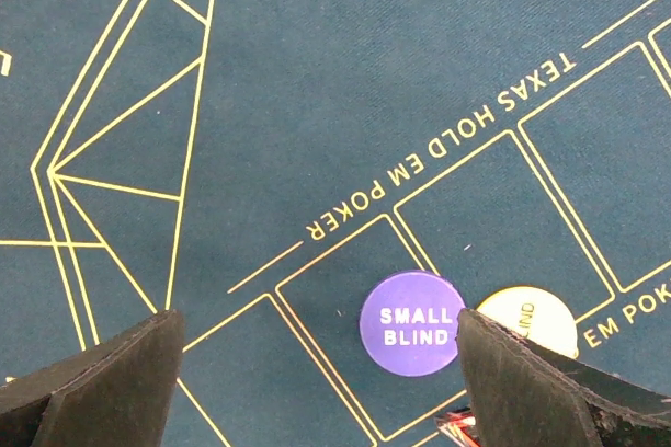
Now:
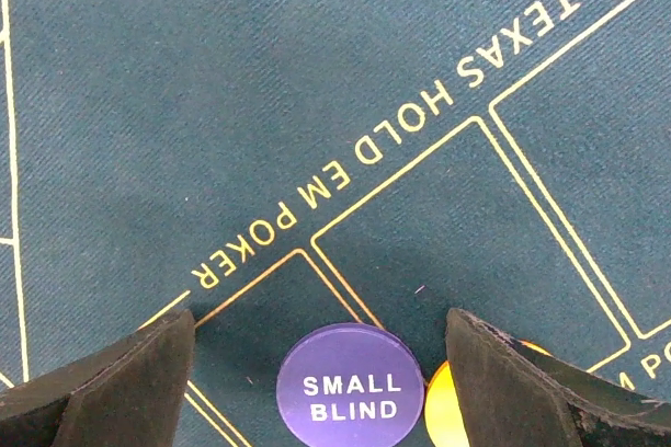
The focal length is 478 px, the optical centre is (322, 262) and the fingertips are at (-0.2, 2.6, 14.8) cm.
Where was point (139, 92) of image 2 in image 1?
[286, 100]
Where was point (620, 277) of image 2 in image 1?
[605, 245]
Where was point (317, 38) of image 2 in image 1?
[408, 74]
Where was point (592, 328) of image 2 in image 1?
[587, 282]
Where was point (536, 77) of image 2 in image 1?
[548, 106]
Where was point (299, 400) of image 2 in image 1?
[376, 327]
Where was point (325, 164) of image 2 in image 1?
[407, 156]
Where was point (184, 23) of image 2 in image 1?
[323, 59]
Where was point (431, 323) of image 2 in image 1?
[474, 273]
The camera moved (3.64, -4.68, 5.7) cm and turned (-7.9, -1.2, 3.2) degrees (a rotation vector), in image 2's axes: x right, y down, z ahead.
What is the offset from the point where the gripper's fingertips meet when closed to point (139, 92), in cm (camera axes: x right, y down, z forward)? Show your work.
In image 1: (286, 100)
Lens distortion: small
Without the rotation = (286, 100) rotated by (7.9, 1.2, -3.2) degrees = (283, 25)
Shift in x = 283 - 139 = 144 px
Pixels from centre = 283 - 322 = -39 px
Depth = (focal length × move right - pixels from centre × move ahead) / shift = (478 × 3.64 - (-39) × 5.7) / 144 = (1739.92 - (-222.3)) / 144 = 1962.22 / 144 = 13.6 cm
Right of the camera = (x - centre x) × depth / focal length = (139 - 322) × 13.6 / 478 = -5.2 cm
Down from the camera = (y - centre y) × depth / focal length = (92 - 262) × 13.6 / 478 = -4.8 cm
From the fingertips = (right, down, depth) - fingertips = (-5.2, -4.8, 13.6) - (-0.2, 2.6, 14.8) = (-5.0, -7.4, -1.2) cm
Between the fingers? no
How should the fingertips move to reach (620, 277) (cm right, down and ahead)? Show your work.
In image 1: (605, 245)
Lens distortion: small
Without the rotation = (605, 245) rotated by (7.9, 1.2, -3.2) degrees = (620, 161)
Shift in y = 161 - 277 = -116 px
Pixels from centre = 161 - 262 = -101 px
Depth = (focal length × move down - pixels from centre × move ahead) / shift = (478 × (-4.68) - (-101) × 5.7) / (-116) = (-2237.04 - (-575.7)) / (-116) = -1661.34 / (-116) = 14.3 cm
Right of the camera = (x - centre x) × depth / focal length = (620 - 322) × 14.3 / 478 = 8.9 cm
Down from the camera = (y - centre y) × depth / focal length = (277 - 262) × 14.3 / 478 = 0.4 cm
From the fingertips = (right, down, depth) - fingertips = (8.9, 0.4, 14.3) - (-0.2, 2.6, 14.8) = (9.1, -2.2, -0.5) cm
Between the fingers? no
